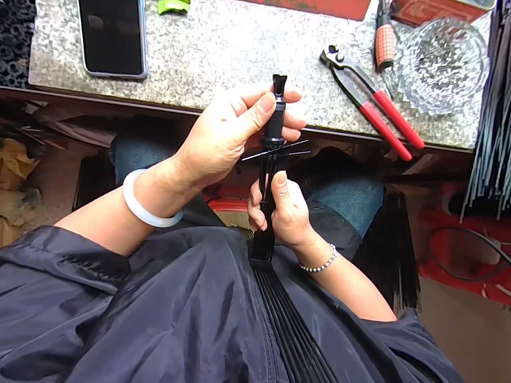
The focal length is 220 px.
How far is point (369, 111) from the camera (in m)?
0.301
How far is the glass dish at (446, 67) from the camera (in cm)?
30.4
